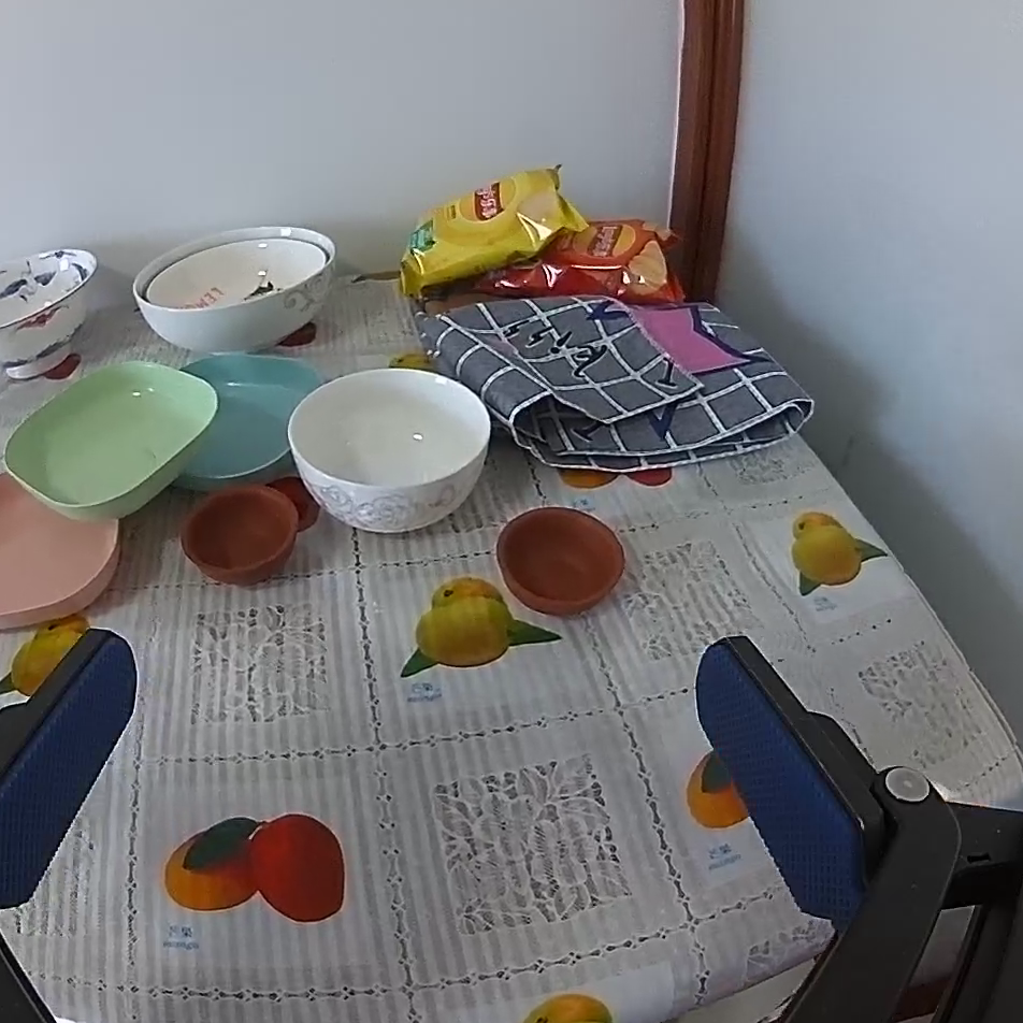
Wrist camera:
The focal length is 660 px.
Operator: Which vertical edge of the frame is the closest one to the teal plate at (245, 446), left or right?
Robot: Left.
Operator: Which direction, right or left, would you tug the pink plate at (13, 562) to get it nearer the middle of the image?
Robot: Right.
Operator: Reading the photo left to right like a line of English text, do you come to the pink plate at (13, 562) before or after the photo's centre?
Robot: Before.
